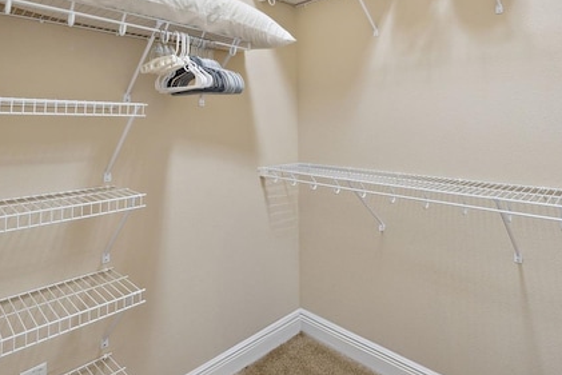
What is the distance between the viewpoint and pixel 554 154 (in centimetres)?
119

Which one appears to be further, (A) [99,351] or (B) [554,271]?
(A) [99,351]

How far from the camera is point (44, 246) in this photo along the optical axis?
1.34 m

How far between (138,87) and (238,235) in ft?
2.72

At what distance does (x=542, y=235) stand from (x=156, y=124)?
61.5 inches

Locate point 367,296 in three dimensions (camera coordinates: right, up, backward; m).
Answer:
(0.46, -0.57, -1.88)

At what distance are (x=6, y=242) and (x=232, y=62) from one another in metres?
1.11

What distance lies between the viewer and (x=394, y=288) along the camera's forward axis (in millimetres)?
1754

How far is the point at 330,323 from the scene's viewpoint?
208 centimetres

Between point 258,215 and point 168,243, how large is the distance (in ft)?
1.63

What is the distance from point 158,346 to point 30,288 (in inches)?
22.4

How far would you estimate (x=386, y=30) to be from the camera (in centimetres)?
163

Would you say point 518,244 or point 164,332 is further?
point 164,332

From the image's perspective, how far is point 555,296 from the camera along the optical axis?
124 centimetres

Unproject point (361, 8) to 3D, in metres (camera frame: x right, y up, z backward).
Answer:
(0.40, 0.88, -1.71)

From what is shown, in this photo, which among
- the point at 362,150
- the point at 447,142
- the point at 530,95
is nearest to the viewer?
the point at 530,95

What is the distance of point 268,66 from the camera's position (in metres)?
1.90

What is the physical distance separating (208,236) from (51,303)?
0.64m

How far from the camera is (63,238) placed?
1.37 metres

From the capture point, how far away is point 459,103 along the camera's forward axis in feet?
4.65

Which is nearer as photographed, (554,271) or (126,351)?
(554,271)

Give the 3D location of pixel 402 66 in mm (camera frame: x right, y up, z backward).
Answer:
(561, 559, -1587)

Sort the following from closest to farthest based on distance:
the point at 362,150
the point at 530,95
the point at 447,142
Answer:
1. the point at 530,95
2. the point at 447,142
3. the point at 362,150
